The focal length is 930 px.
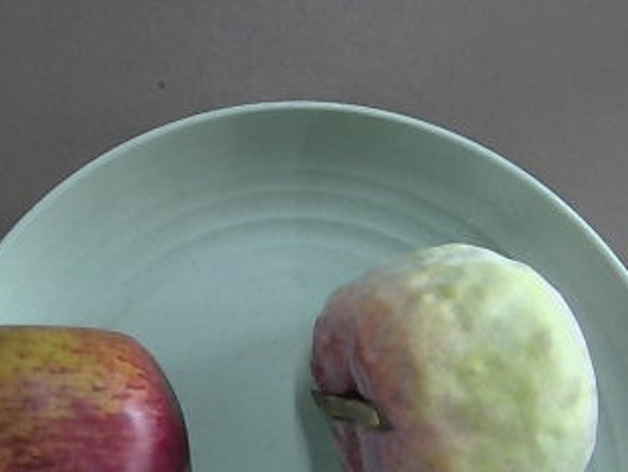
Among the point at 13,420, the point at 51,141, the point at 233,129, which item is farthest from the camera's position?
the point at 51,141

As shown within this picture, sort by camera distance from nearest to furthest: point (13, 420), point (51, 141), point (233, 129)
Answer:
point (13, 420), point (233, 129), point (51, 141)

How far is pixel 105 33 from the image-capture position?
0.324m

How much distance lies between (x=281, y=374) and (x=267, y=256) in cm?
3.9

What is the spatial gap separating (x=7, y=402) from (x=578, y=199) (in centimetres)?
20.2

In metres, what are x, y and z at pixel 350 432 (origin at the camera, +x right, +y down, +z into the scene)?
(0.010, 0.054, 0.261)

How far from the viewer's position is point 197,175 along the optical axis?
29.6 cm

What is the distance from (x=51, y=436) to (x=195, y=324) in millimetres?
85

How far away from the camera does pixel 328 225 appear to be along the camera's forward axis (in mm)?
308

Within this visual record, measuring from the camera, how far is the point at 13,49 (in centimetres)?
32.0

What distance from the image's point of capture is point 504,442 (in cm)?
23.2

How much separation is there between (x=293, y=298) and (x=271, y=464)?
5.3 cm

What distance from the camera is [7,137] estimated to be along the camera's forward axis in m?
0.312

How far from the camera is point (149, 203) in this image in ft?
0.964

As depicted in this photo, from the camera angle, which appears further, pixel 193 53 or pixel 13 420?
pixel 193 53

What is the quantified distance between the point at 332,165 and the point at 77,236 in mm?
85

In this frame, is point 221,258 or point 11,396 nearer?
point 11,396

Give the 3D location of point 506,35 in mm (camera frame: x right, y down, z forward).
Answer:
(68, -72, 337)

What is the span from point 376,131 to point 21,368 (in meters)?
0.134

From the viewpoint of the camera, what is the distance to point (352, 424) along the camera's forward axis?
10.16 inches

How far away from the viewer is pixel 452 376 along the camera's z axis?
0.761 ft

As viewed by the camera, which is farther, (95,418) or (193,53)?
(193,53)

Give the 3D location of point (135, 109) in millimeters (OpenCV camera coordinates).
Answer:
(-62, -44, 319)
